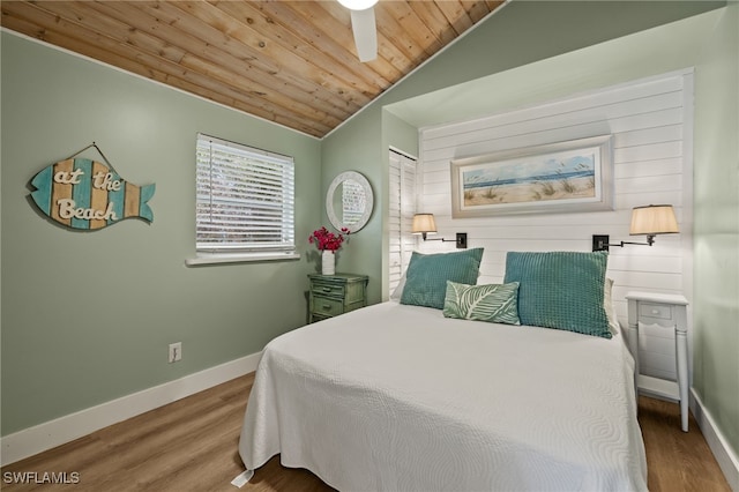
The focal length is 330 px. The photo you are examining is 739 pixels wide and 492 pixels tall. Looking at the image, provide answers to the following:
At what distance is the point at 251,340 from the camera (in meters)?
2.92

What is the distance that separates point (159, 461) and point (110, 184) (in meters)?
1.64

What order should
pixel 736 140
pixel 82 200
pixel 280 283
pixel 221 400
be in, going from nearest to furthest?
1. pixel 736 140
2. pixel 82 200
3. pixel 221 400
4. pixel 280 283

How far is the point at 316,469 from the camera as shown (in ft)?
4.63

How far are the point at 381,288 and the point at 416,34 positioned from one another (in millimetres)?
2095

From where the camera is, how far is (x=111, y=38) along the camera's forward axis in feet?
6.20

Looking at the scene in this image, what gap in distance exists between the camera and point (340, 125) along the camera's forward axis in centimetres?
337

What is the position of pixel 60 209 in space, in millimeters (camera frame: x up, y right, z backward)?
(206, -1750, -1864)

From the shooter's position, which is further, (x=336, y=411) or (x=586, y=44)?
(x=586, y=44)

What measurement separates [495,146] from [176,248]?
2.85 meters

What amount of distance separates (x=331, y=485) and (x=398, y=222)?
238 cm

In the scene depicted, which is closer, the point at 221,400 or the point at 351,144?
the point at 221,400

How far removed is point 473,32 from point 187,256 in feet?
9.26

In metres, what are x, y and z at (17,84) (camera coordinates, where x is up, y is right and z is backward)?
(0.85, -1.85, -1.73)

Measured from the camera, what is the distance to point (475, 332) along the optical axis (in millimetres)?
1829

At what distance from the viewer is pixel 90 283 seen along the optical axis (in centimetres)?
201

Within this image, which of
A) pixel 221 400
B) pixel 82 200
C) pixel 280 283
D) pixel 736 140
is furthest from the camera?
pixel 280 283

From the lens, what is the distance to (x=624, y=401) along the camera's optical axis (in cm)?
108

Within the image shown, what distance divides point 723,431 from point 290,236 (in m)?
3.20

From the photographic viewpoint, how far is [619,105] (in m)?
2.55

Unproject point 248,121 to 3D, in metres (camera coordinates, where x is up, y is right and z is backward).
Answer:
(1.07, -1.04, -2.85)

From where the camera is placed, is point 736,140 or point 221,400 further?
point 221,400

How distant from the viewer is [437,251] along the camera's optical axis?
11.2 feet
